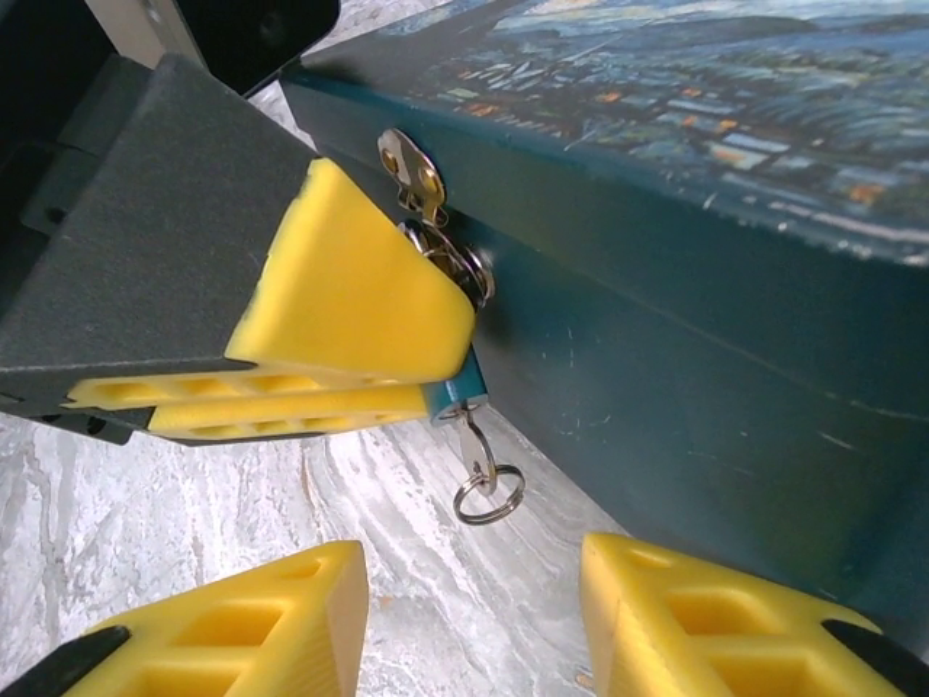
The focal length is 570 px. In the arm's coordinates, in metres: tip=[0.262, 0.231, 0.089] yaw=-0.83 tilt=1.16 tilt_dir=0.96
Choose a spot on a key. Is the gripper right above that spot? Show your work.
Key: pixel (465, 430)
Going straight down, the gripper lands at: (602, 644)
Gap right in the picture ≈ 0.000 m
Gap up in the picture ≈ 0.025 m
Picture right, in the arm's axes = (cos(yaw), sin(yaw)) = (cos(-0.83), sin(-0.83)) = (0.675, -0.738)
Picture up, in the arm's axes = (-sin(yaw), cos(yaw)) = (0.738, 0.675)
Move = gap right × picture right + gap up × picture up = 0.000 × (0.675, -0.738) + 0.025 × (0.738, 0.675) = (0.018, 0.017) m
Target = tip + move = (0.262, 0.231) + (0.018, 0.017) = (0.280, 0.248) m
Distance to move = √(0.018² + 0.017²) = 0.025 m
Lined up (within 0.02 m)? 0.025 ≥ 0.02, so no
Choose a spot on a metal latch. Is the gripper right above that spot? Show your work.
Metal latch: pixel (414, 173)
Going straight down, the gripper lands at: (602, 644)
Gap right in the picture ≈ 0.008 m, ignoring height (the point only appears left of the landing spot because of the viewpoint)
Gap up in the picture ≈ 0.055 m
Picture right, in the arm's axes = (cos(yaw), sin(yaw)) = (cos(-0.83), sin(-0.83)) = (0.675, -0.738)
Picture up, in the arm's axes = (-sin(yaw), cos(yaw)) = (0.738, 0.675)
Move = gap right × picture right + gap up × picture up = 0.008 × (0.675, -0.738) + 0.055 × (0.738, 0.675) = (0.046, 0.031) m
Target = tip + move = (0.262, 0.231) + (0.046, 0.031) = (0.308, 0.262) m
Distance to move = √(0.046² + 0.031²) = 0.055 m
Lined up (within 0.02 m)? 0.055 ≥ 0.02, so no
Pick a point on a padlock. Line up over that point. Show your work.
Padlock: pixel (462, 386)
Going straight down, the gripper lands at: (602, 644)
Gap right in the picture ≈ 0.003 m
Gap up in the picture ≈ 0.028 m
Picture right, in the arm's axes = (cos(yaw), sin(yaw)) = (cos(-0.83), sin(-0.83)) = (0.675, -0.738)
Picture up, in the arm's axes = (-sin(yaw), cos(yaw)) = (0.738, 0.675)
Move = gap right × picture right + gap up × picture up = 0.003 × (0.675, -0.738) + 0.028 × (0.738, 0.675) = (0.023, 0.017) m
Target = tip + move = (0.262, 0.231) + (0.023, 0.017) = (0.285, 0.248) m
Distance to move = √(0.023² + 0.017²) = 0.029 m
Already lined up (within 0.02 m)? 0.029 ≥ 0.02, so no
